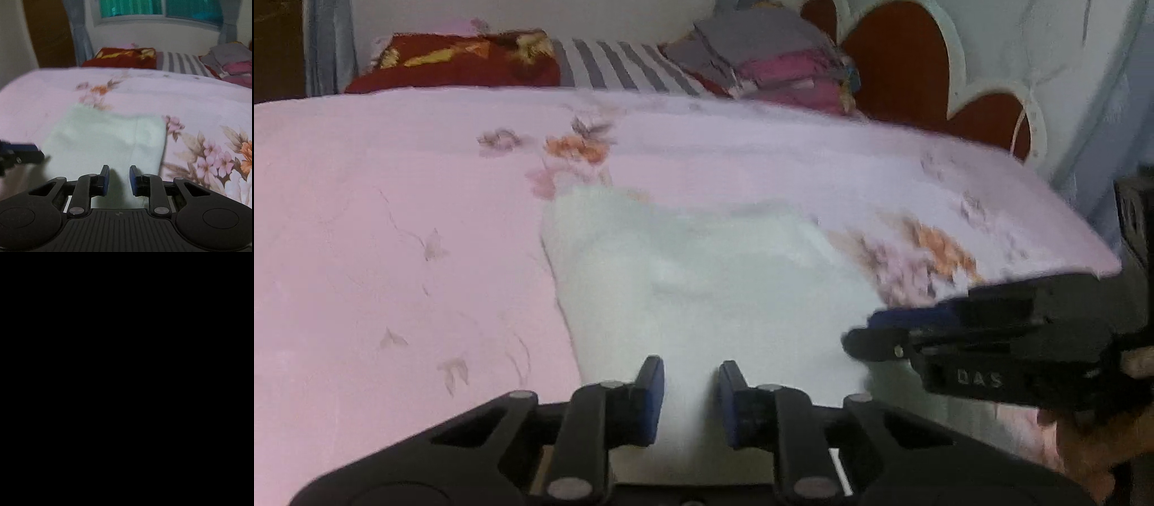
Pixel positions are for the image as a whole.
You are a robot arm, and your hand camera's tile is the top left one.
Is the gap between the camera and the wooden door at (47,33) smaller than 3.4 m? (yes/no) yes
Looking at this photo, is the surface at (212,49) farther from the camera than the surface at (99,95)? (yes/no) yes
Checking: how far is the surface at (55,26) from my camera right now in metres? 1.50 m
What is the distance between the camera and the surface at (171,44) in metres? 1.48 m
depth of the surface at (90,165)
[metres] 0.15 m
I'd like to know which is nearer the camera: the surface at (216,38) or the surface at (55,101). the surface at (55,101)
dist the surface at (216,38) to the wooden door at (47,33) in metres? 2.28 m
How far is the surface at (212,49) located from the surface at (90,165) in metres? 1.70 m
